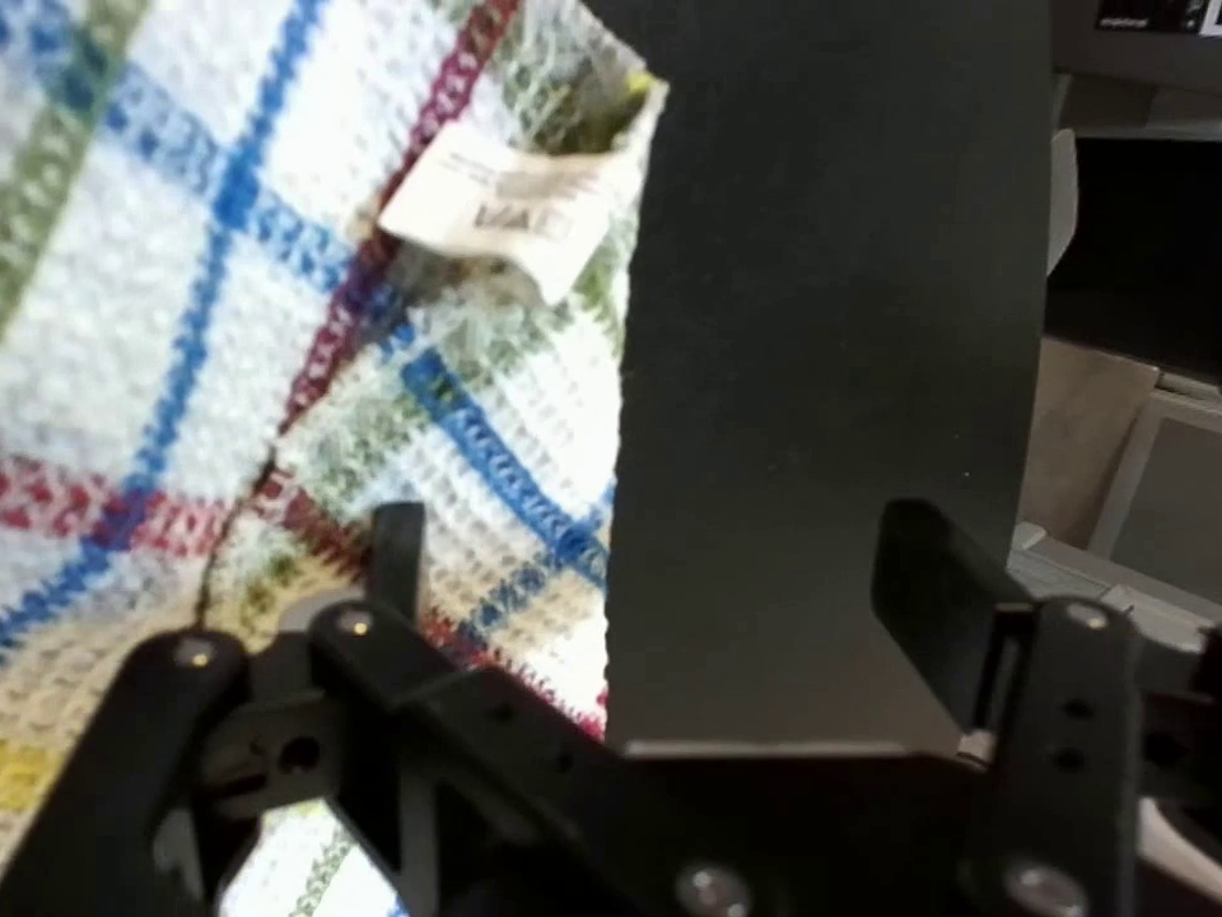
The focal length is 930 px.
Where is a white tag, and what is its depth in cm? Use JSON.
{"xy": [507, 210], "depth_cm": 14.1}
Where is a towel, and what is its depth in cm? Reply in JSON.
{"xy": [88, 255], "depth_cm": 10.6}
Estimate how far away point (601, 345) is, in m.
0.165
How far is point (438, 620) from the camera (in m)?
0.172
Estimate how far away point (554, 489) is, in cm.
17.3
